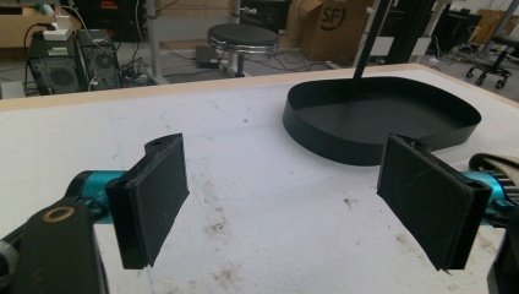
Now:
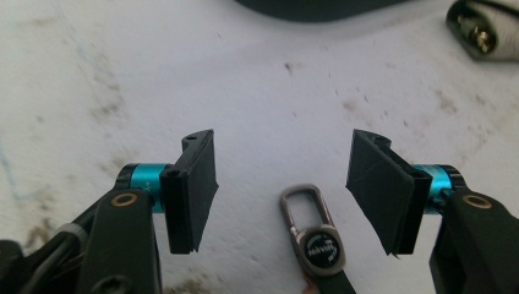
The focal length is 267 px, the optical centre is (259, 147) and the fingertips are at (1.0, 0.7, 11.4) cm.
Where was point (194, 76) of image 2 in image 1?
[276, 204]
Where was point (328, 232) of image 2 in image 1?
out of view
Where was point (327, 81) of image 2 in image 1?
[380, 216]
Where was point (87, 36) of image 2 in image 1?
[198, 166]
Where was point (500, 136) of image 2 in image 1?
out of view
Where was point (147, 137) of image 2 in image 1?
[246, 253]
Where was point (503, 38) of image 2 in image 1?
out of view
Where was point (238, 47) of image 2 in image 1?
[306, 182]
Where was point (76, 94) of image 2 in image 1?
[192, 213]
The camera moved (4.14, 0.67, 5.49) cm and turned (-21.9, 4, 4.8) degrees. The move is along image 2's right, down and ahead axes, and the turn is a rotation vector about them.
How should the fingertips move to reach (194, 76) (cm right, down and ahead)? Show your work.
Match in image 1: (276, 204)
Lens distortion: small
Without the rotation = (276, 204) rotated by (21.9, -4, -4.8) degrees = (257, 100)
Disparity in x = 257 − 194 = 63 px
Pixels from centre = 257 − 259 = -2 px
Depth = (focal length × move right − pixels from centre × move ahead) / disparity = (267 × 4.14 − (-2) × 5.49) / 63 = (1105.38 − (-10.98)) / 63 = 1116.36 / 63 = 17.7 cm
Right of the camera = (x − centre x) × depth / focal length = (194 − 259) × 17.7 / 267 = -4.3 cm
Down from the camera = (y − centre y) × depth / focal length = (76 − 147) × 17.7 / 267 = -4.7 cm
From the fingertips = (right, down, depth) − fingertips = (-4.3, -4.7, 17.7) − (1.0, 0.7, 11.4) = (-5.3, -5.4, 6.3) cm
Between the fingers? no
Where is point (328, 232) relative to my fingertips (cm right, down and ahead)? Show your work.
Match in image 1: out of view, so can't triangulate
Depth ≈ 12.2 cm
Right of the camera = (x − centre x) × depth / focal length = (328 − 259) × 12.2 / 267 = 3.2 cm
Down from the camera = (y − centre y) × depth / focal length = (232 − 147) × 12.2 / 267 = 3.9 cm
From the fingertips = (right, down, depth) − fingertips = (3.2, 3.9, 12.2) − (1.0, 0.7, 11.4) = (2.2, 3.2, 0.8) cm
Between the fingers? no
